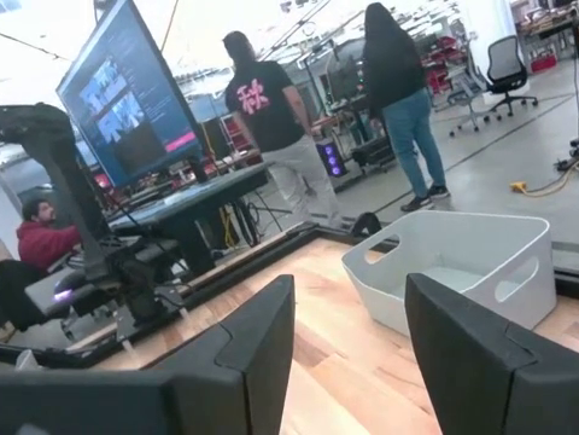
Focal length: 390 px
- What is the depth value of the white bin at x=484, y=253? Reply in plain English.
- 43.7 centimeters, roughly.
- Could you tell me how far to the left or right the white bin at x=484, y=253 is from the fingers? Reply in plain English.
- Best guess: 18.1 centimeters right.
